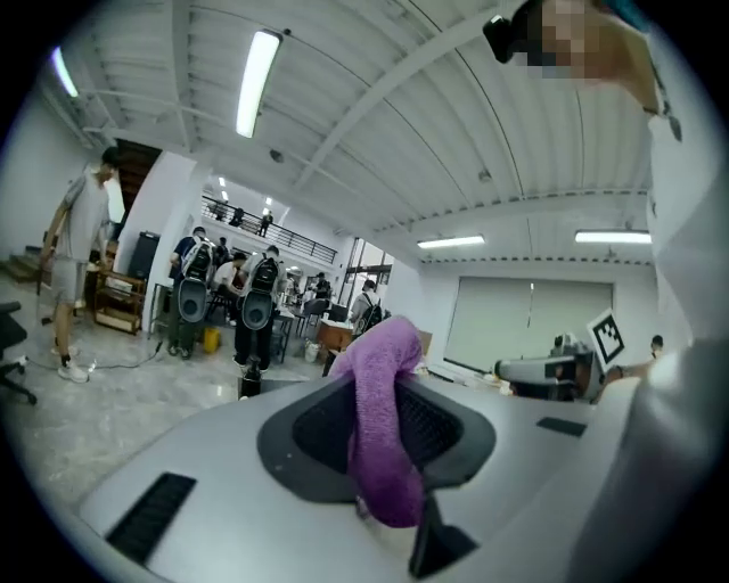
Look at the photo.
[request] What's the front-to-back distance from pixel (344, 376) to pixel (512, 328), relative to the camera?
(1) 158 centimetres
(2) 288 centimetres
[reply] (2)
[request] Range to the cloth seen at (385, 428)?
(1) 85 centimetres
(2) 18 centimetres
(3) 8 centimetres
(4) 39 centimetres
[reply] (3)
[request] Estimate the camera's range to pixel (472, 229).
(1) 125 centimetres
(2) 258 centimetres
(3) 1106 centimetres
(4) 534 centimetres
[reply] (2)
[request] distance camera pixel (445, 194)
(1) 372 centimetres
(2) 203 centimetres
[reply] (2)
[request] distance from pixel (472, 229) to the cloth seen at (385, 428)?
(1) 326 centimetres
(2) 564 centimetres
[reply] (1)
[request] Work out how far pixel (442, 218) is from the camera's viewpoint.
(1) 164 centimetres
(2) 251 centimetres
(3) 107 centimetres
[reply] (2)
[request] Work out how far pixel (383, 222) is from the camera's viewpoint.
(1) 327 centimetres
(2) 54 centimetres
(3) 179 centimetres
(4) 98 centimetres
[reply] (1)
